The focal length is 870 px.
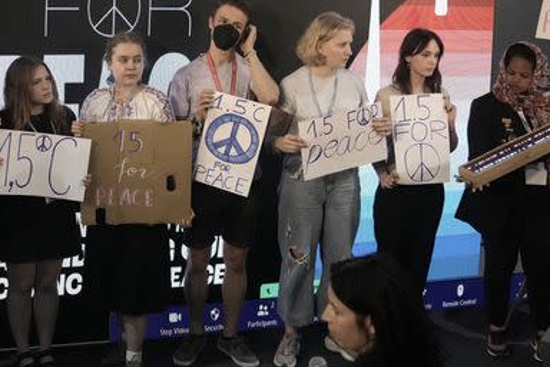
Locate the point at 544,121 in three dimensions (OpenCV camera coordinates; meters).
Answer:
(1.31, -0.31, 4.41)

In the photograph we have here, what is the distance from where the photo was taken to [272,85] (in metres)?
4.24

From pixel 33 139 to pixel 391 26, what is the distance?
221 cm

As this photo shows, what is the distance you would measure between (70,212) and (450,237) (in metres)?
2.40

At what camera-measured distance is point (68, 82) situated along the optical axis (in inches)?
168

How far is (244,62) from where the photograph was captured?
14.0 feet

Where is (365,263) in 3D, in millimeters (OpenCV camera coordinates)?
(207, 181, 2052)

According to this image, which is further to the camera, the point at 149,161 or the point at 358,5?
the point at 358,5

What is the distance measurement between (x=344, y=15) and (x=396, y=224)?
3.99ft

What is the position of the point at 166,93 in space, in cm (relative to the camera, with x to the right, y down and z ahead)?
(-55, -46, 440)

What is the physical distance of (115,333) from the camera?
4.56 meters

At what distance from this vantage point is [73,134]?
3.80 meters

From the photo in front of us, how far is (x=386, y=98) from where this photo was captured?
14.1 feet

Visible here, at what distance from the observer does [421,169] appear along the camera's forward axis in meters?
4.30

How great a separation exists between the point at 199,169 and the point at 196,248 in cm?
41

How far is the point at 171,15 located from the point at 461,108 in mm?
1838

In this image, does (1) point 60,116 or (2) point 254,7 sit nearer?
(1) point 60,116

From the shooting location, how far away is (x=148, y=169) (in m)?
3.90

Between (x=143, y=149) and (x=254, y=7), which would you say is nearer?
(x=143, y=149)

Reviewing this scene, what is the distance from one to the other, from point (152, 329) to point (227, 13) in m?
1.72

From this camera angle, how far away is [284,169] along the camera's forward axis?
4.31 meters
